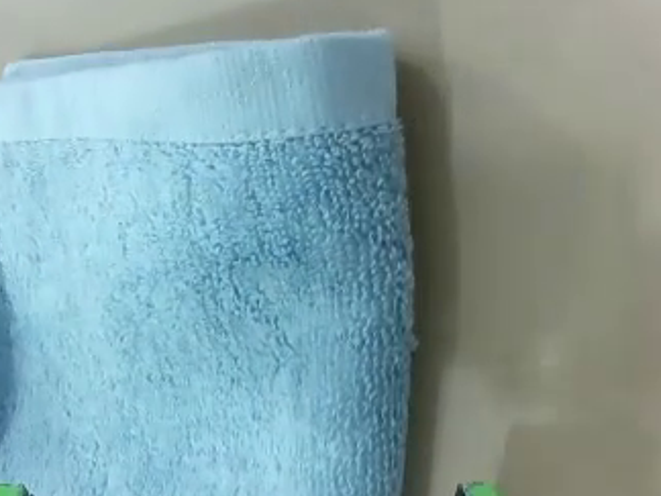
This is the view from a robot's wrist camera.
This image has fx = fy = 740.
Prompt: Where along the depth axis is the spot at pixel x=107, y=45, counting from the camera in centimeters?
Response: 20.9 cm

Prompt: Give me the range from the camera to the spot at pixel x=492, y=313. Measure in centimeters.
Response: 14.8 cm

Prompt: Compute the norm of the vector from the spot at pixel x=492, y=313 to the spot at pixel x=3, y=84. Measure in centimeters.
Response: 16.1 cm

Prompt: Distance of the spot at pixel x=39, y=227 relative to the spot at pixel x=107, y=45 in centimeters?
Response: 5.9 cm

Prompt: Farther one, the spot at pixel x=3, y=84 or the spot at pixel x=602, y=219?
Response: The spot at pixel x=3, y=84

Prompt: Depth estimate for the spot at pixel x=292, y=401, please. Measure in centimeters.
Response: 16.5 cm

